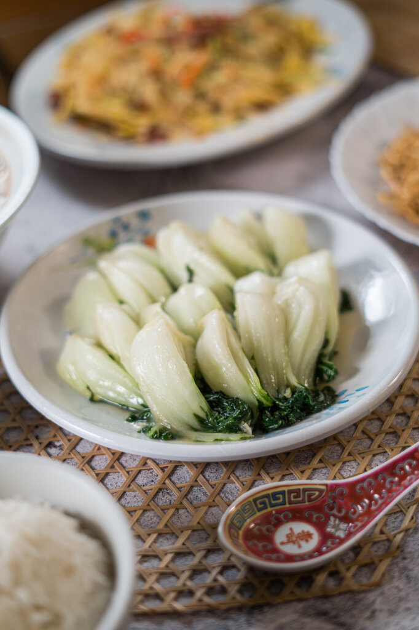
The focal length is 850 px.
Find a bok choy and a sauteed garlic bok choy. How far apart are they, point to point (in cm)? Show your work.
Bok choy: at (303, 325), depth ≈ 51.4 cm
Sauteed garlic bok choy: at (208, 328), depth ≈ 50.2 cm
Offset across the image ≈ 5.7 cm
Depth offset = 51.4 - 50.2 = 1.2 cm
Straight-line distance = sqrt(offset across the image^2 + depth offset^2) = sqrt(5.7^2 + 1.2^2) = 5.8 cm
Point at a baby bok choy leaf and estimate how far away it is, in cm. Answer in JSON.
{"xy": [178, 392], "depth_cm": 48.7}
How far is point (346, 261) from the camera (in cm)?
59.3
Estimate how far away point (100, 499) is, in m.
0.415
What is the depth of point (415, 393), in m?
0.525
